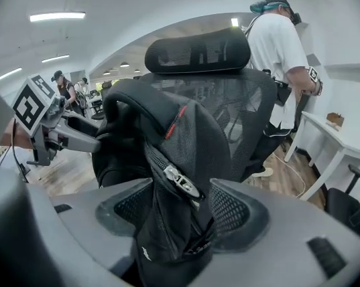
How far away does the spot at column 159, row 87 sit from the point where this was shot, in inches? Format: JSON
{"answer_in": 14.2}
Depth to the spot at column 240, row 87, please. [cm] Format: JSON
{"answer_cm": 24.2}
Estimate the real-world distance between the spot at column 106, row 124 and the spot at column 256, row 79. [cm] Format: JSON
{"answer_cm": 39.6}
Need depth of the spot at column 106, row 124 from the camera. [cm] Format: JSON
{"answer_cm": 16.8}
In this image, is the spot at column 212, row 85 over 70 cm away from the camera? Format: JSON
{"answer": false}
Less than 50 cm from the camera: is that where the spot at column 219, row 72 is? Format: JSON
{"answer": true}
